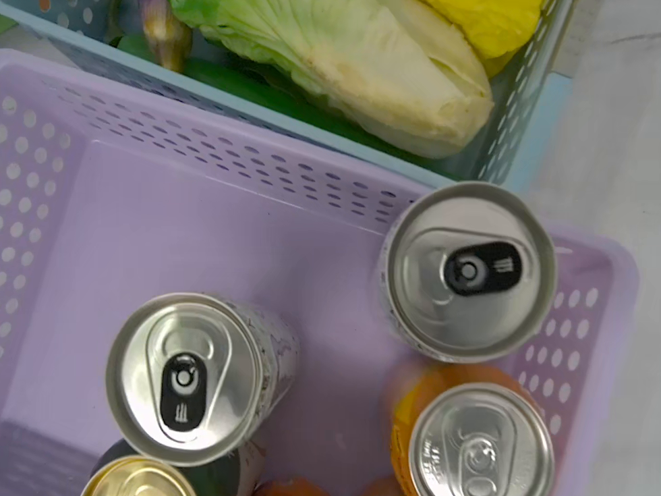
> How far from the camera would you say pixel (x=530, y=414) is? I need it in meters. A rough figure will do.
0.17 meters
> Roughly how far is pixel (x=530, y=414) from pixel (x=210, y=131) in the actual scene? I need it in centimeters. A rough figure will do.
19 centimeters
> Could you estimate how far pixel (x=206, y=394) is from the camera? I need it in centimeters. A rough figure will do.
15 centimeters
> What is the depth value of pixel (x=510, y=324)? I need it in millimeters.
148 millimeters
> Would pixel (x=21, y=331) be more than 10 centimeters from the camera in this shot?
Yep
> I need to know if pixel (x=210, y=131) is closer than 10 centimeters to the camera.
Nope
